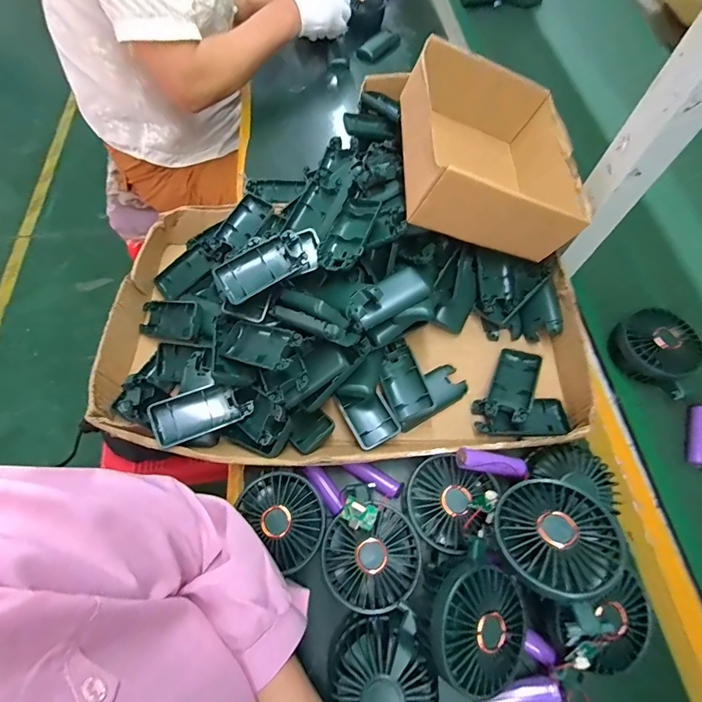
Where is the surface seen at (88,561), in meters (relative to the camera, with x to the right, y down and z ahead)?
(-0.136, 0.109, 0.196)

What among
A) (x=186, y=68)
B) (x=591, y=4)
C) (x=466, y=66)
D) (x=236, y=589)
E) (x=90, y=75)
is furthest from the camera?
(x=591, y=4)

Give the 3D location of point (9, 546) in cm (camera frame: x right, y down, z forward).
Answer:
(-14.2, 8.1, 15.7)

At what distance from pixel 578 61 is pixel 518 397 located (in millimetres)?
1501

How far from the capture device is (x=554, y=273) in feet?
1.44

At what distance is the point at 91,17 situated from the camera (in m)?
0.60

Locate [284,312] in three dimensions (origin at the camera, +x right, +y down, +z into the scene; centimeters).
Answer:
(-6.9, -3.9, 39.0)

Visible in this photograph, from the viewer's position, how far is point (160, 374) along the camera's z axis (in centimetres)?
43.3

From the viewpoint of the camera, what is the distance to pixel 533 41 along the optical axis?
85.8 cm

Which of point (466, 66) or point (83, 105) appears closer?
point (466, 66)

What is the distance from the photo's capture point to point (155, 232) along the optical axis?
0.49 m

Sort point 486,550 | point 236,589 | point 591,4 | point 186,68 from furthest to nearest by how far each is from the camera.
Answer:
point 591,4, point 186,68, point 486,550, point 236,589

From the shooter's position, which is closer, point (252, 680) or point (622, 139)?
point (252, 680)

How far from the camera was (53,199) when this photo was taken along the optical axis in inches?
57.16

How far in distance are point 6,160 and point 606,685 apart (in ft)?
7.92

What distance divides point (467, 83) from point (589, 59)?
1.24 metres

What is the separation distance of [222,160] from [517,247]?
634 millimetres

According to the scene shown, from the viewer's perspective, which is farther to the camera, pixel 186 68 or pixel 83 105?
pixel 83 105

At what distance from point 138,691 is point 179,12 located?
0.74 metres

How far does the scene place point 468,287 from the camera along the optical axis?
45.6 cm

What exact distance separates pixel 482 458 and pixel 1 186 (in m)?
2.15

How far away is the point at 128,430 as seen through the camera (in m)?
0.38

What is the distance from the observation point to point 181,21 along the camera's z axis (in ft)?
1.77
